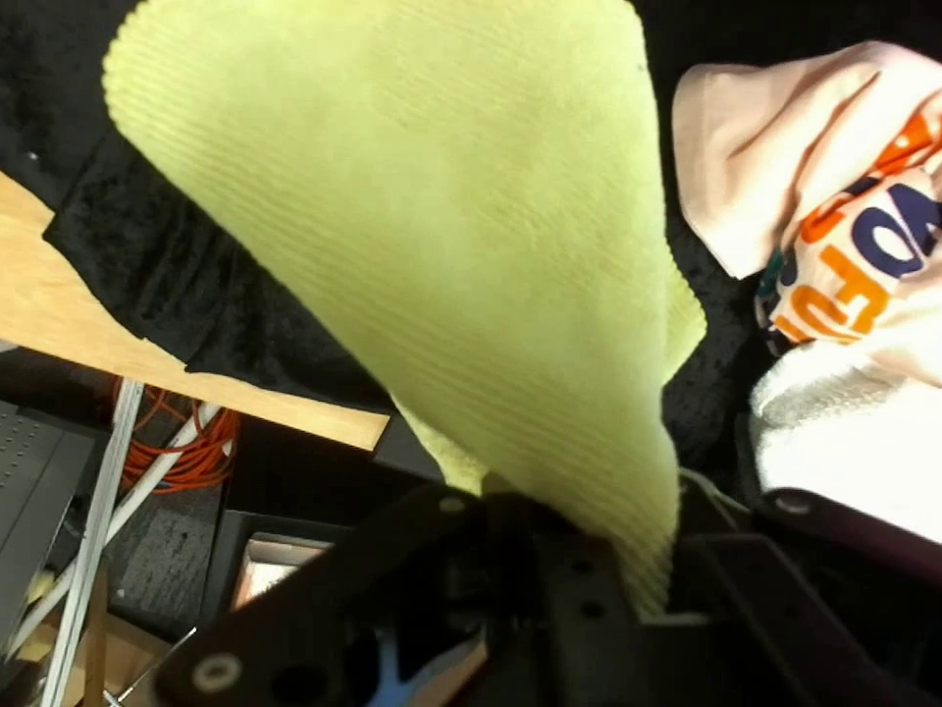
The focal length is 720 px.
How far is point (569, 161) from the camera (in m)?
0.14
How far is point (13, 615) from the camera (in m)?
0.96
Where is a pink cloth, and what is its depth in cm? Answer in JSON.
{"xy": [859, 188], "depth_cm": 37.1}
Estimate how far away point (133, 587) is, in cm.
159.0
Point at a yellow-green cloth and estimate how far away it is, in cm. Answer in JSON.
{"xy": [410, 138], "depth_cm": 13.7}
